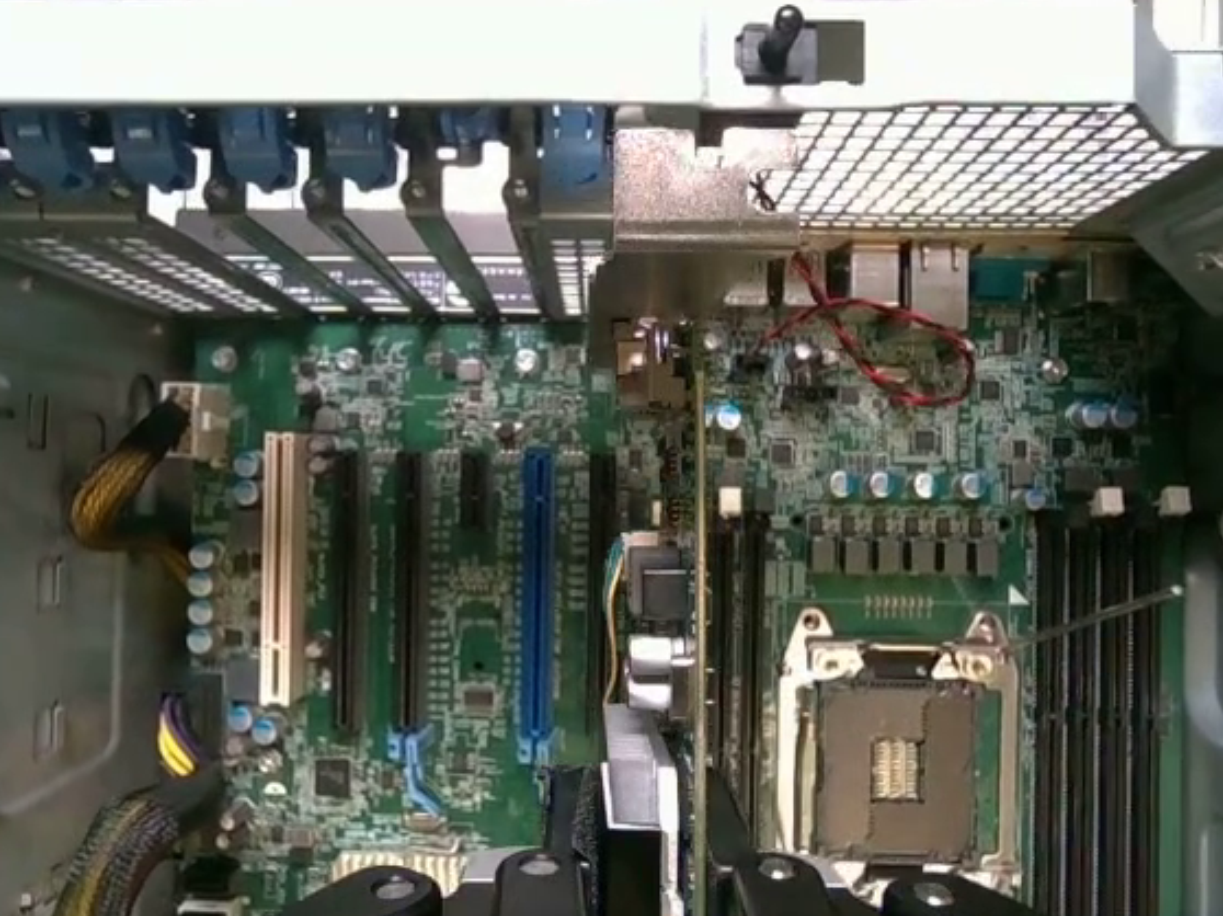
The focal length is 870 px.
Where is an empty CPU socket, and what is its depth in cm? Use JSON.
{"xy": [890, 759], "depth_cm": 27.6}
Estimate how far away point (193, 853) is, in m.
0.280
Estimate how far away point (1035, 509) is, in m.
0.272
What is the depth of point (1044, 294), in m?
0.276
